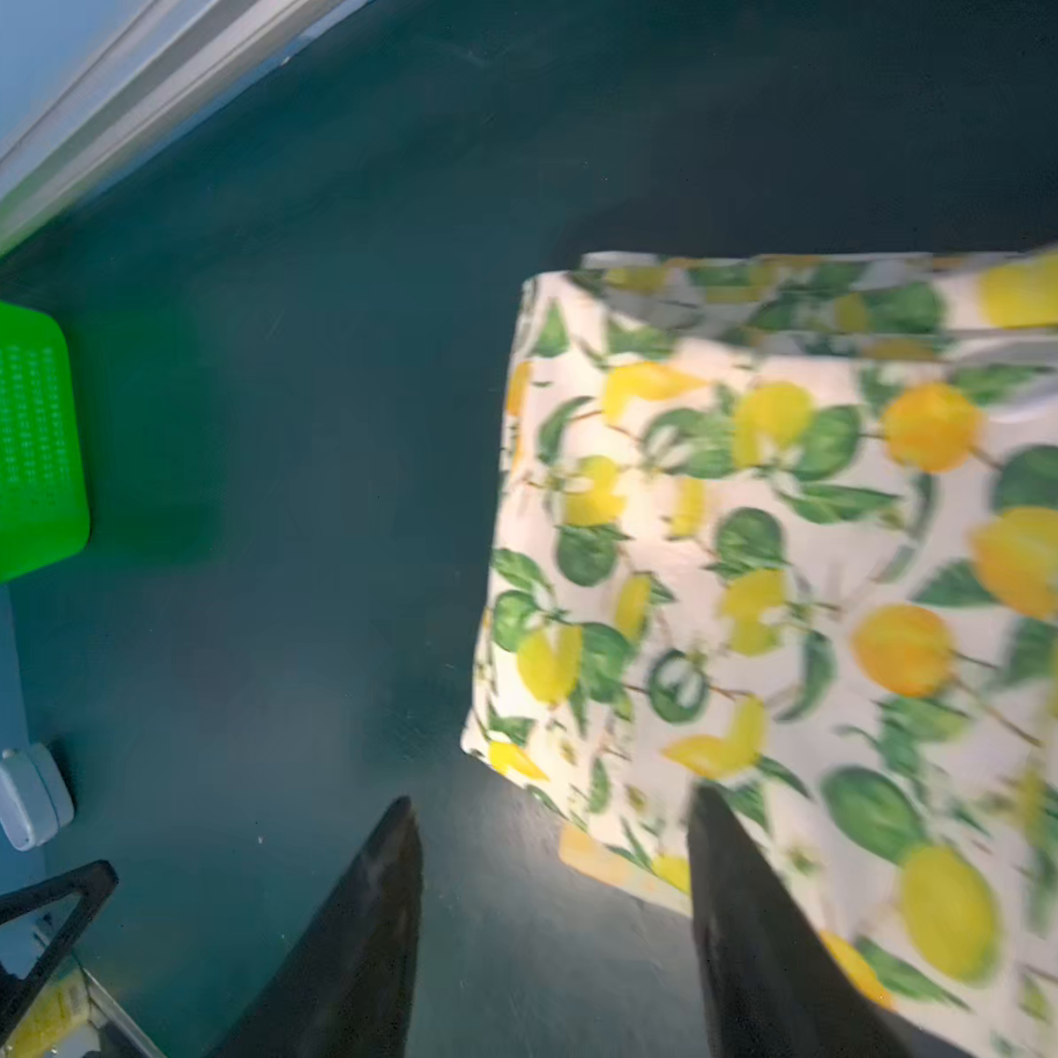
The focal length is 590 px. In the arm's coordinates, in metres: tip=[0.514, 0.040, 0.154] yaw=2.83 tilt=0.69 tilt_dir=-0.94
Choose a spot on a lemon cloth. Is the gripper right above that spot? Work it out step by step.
Lemon cloth: at (940, 553)
Where the gripper would land: (712, 680)
Gap right in the image ~ 0.052 m
Gap up in the image ~ 0.038 m
Image right, in the arm's axes = (cos(yaw), sin(yaw)) = (cos(2.83), sin(2.83)) = (-0.952, 0.307)
Image up, in the arm's axes = (-sin(yaw), cos(yaw)) = (-0.307, -0.952)
Move = gap right * image right + gap up * image up = 0.052 * (-0.952, 0.307) + 0.038 * (-0.307, -0.952) = (-0.061, -0.020) m
Goal = tip + move = (0.514, 0.040) + (-0.061, -0.020) = (0.453, 0.020) m
Length of the move = sqrt((-0.061)**2 + (-0.020)**2) = 0.064 m
Lined up (within 0.02 m)? 0.064 >= 0.02, so no
